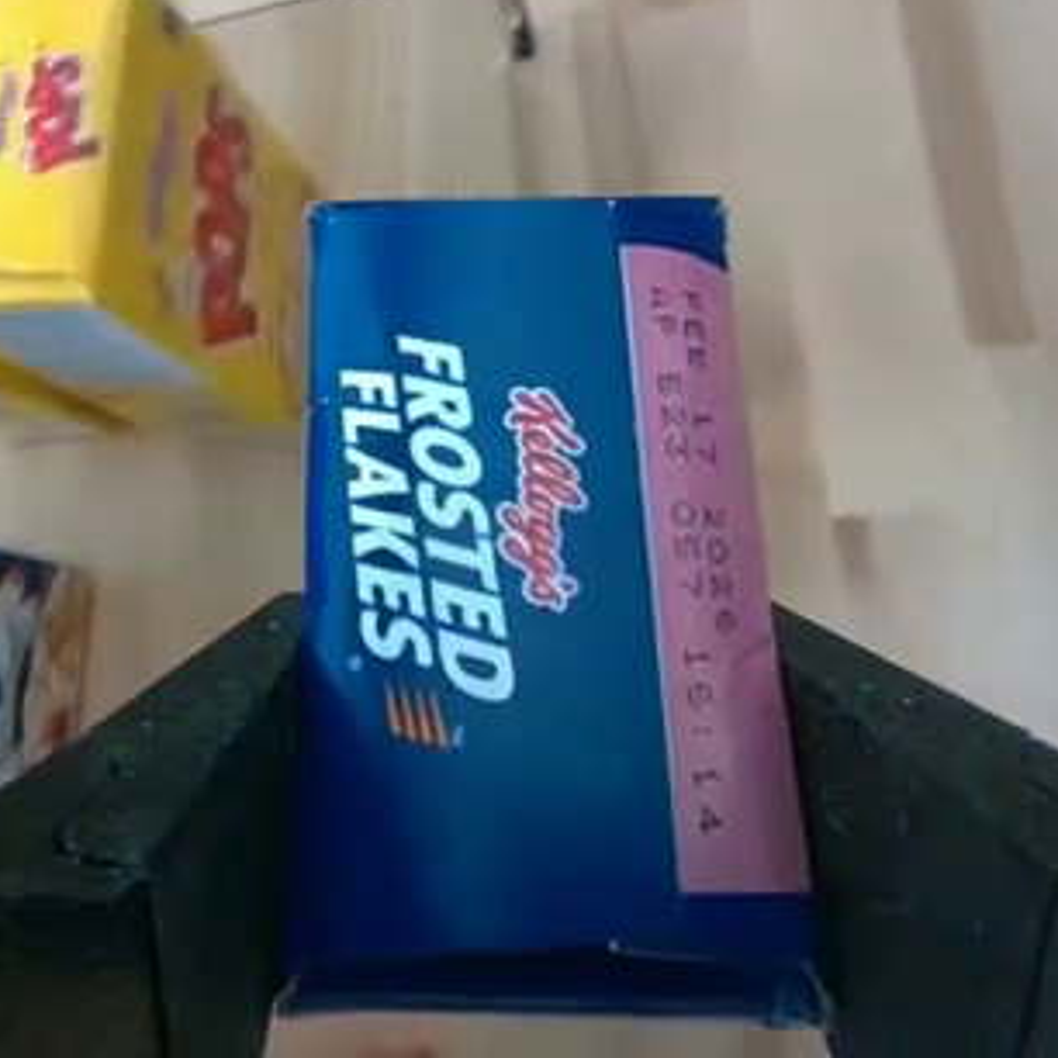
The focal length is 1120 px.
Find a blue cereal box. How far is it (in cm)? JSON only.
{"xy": [554, 866], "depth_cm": 8.1}
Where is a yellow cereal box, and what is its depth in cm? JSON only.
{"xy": [108, 257], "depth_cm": 20.9}
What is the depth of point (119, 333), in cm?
22.1
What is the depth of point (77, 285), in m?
0.204
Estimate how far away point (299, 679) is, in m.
0.089
